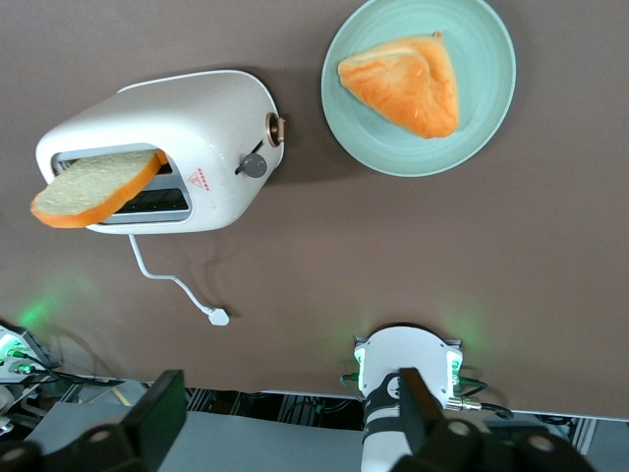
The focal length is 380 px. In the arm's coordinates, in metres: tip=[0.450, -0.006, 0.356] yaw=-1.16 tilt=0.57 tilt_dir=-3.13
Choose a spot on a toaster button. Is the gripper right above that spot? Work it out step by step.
Toaster button: pixel (279, 130)
Going straight down, the gripper lands at: (380, 109)
Gap right in the image ≈ -0.113 m
Gap up in the image ≈ -0.028 m
Image right, in the arm's axes = (cos(yaw), sin(yaw)) = (cos(-1.16), sin(-1.16)) = (0.399, -0.917)
Image up, in the arm's axes = (-sin(yaw), cos(yaw)) = (0.917, 0.399)
Move = gap right · image right + gap up · image up = -0.113 · (0.399, -0.917) + (-0.028) · (0.917, 0.399) = (-0.071, 0.092) m
Goal = tip + move = (0.450, -0.006) + (-0.071, 0.092) = (0.379, 0.086) m
Length of the move = √((-0.071)² + 0.092²) = 0.116 m
Lined up (within 0.02 m)? 0.116 ≥ 0.02, so no
